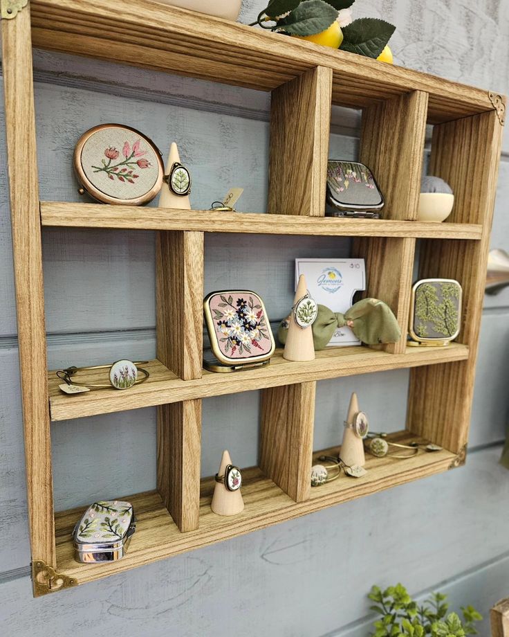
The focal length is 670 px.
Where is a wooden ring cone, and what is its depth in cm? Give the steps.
Pixel: (298, 334)
Edge pixels: (299, 361), (301, 274)
Apparent span = √((301 - 299)² + (361 - 274)²) = 87 px
Physical span ≈ 6.8 cm
Distance = focal length · physical span / apparent span = 670 · 6.8 / 87 = 52.4 cm
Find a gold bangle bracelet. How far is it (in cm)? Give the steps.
Pixel: (116, 374)
Edge pixels: (58, 377), (149, 373)
Apparent span = √((149 - 58)² + (377 - 373)²) = 91 px
Physical span ≈ 6.2 cm
Distance = focal length · physical span / apparent span = 670 · 6.2 / 91 = 45.6 cm
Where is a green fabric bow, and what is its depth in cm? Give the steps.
Pixel: (357, 319)
Edge pixels: (277, 332), (396, 320)
Apparent span = √((396 - 277)² + (332 - 320)²) = 120 px
Physical span ≈ 9.9 cm
Distance = focal length · physical span / apparent span = 670 · 9.9 / 120 = 55.3 cm
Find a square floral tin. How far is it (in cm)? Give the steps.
Pixel: (238, 328)
Edge pixels: (222, 291), (252, 364)
Apparent span = √((252 - 222)² + (364 - 291)²) = 79 px
Physical span ≈ 6.0 cm
Distance = focal length · physical span / apparent span = 670 · 6.0 / 79 = 50.9 cm
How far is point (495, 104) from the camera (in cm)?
57.0
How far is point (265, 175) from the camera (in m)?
0.557
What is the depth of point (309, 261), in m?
0.574
